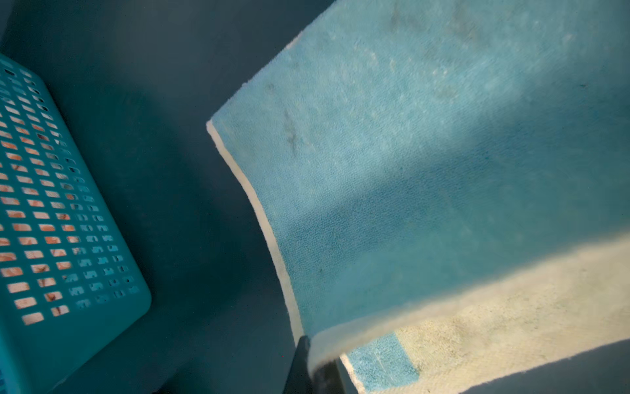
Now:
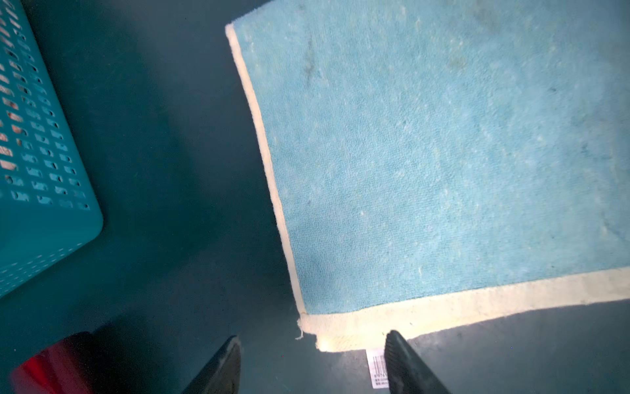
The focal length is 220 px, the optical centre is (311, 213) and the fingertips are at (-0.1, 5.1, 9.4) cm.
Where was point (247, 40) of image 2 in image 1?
[227, 131]
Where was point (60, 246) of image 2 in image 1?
[117, 330]
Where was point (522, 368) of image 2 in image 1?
out of view
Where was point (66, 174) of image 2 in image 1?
[115, 264]
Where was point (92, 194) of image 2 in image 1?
[139, 273]
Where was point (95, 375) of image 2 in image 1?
out of view
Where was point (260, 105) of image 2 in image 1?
[253, 184]
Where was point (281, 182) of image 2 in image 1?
[288, 256]
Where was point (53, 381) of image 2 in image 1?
out of view
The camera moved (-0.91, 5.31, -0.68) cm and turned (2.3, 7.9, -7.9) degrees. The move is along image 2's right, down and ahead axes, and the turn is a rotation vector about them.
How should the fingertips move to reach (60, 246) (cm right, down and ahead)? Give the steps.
In image 1: (117, 330)
Lens distortion: small, but non-square pixels can throw off triangulation
Estimated depth ~ 17.2 cm
Right of the camera ~ -19.6 cm
Down from the camera ~ 2.3 cm
From the fingertips = (right, down, depth) - fingertips = (-19.6, 2.3, 17.2) - (-0.1, 5.1, 9.4) = (-19.5, -2.8, 7.8) cm
Between the fingers? no
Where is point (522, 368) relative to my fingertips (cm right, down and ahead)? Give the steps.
In image 1: out of view, so can't triangulate
Estimated depth ~ 14.4 cm
Right of the camera ~ 14.0 cm
Down from the camera ~ 9.4 cm
From the fingertips = (right, down, depth) - fingertips = (14.0, 9.4, 14.4) - (-0.1, 5.1, 9.4) = (14.1, 4.3, 5.0) cm
Between the fingers? no
